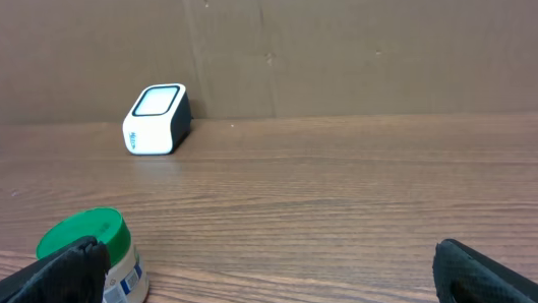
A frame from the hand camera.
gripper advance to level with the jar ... 148 mm
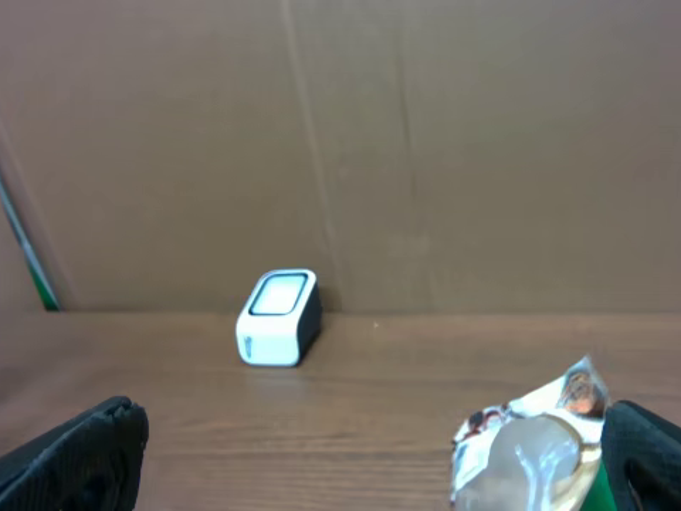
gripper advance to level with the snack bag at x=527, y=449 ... 110 mm
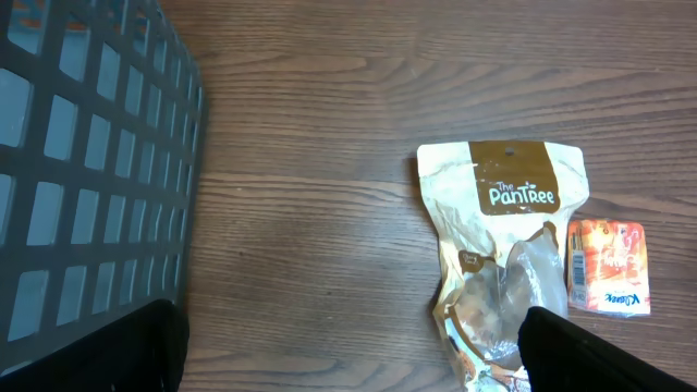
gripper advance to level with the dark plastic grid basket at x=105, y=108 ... 107 mm
